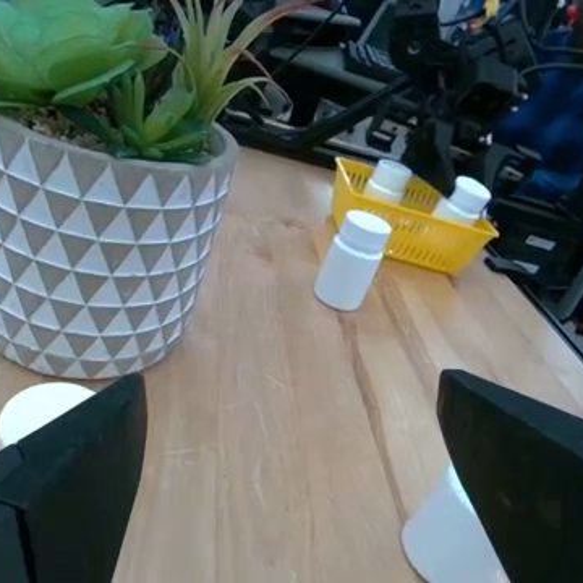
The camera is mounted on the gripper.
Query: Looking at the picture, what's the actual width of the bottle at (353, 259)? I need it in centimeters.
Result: 3.8 cm.
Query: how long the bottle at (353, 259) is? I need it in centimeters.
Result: 7.6 cm.
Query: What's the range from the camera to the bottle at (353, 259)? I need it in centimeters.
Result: 39.3 cm.
